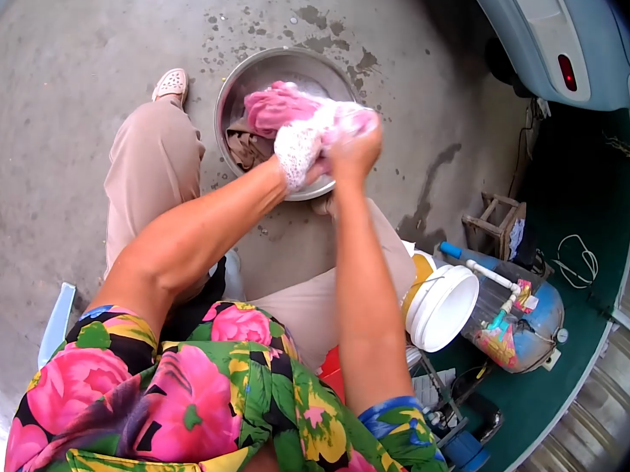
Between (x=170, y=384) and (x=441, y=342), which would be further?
(x=441, y=342)

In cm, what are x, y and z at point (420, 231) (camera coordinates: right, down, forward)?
(45.4, -2.3, 107.9)

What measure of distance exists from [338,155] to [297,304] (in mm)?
290

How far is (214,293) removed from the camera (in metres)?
0.372

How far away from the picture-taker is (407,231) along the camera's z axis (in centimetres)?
104.1

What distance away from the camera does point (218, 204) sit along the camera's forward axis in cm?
26.6

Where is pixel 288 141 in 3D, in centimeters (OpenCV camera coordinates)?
(-3.0, -11.4, 30.4)

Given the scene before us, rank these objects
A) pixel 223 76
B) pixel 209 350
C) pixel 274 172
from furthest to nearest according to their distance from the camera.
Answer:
pixel 223 76, pixel 274 172, pixel 209 350

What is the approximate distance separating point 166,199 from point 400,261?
1.280 ft

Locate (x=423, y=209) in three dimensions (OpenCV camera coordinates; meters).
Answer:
(0.462, -0.112, 1.060)

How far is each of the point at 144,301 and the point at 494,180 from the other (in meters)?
1.709

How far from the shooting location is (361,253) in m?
0.319

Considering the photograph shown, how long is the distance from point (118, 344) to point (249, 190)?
206 mm

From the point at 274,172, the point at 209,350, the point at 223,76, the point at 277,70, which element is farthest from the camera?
the point at 277,70

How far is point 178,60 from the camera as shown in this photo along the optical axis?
0.489 metres

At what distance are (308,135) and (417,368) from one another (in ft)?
4.483

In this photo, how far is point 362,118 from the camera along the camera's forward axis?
1.006 feet

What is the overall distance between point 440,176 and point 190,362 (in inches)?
45.88

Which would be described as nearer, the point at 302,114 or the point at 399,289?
the point at 302,114

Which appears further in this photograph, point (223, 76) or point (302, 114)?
point (223, 76)

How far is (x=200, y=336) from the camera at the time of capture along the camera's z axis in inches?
11.51

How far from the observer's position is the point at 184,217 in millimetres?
245

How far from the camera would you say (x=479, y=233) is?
1266 millimetres
